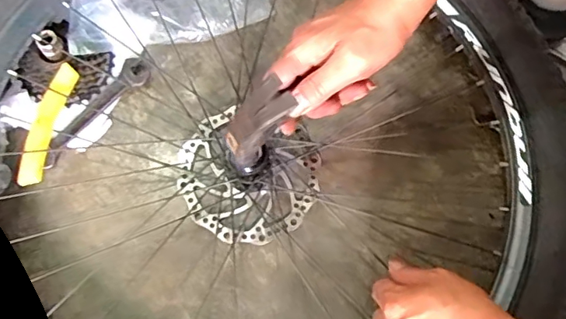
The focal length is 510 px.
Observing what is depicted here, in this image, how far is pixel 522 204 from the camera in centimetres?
49.7

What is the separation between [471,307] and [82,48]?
0.460m

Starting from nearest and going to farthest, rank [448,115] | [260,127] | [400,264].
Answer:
[260,127]
[400,264]
[448,115]

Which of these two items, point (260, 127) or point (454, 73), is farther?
point (454, 73)

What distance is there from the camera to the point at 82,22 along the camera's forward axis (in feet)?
1.813

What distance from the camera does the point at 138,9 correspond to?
1.929 feet

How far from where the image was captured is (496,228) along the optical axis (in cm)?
54.9

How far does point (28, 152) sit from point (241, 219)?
0.718 ft

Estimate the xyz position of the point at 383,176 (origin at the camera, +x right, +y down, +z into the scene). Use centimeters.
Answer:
(11.1, 1.8, 56.4)

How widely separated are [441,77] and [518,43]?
0.298 ft

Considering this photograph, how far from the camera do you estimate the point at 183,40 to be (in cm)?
59.2

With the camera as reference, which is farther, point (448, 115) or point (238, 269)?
point (448, 115)

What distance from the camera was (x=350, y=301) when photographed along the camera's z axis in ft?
1.729

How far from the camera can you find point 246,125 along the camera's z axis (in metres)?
0.378

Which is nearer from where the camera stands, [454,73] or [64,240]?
[64,240]

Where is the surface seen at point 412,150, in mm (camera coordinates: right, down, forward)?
(145, -10, 575)

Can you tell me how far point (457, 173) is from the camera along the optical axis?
1.865 ft

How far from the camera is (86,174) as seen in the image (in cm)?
55.9

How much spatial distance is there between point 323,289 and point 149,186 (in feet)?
0.706

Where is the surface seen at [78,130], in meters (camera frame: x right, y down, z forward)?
(-0.224, -0.032, 0.560)

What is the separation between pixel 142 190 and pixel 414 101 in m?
0.322

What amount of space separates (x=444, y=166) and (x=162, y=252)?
321mm

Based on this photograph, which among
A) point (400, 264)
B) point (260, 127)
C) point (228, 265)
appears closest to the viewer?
point (260, 127)
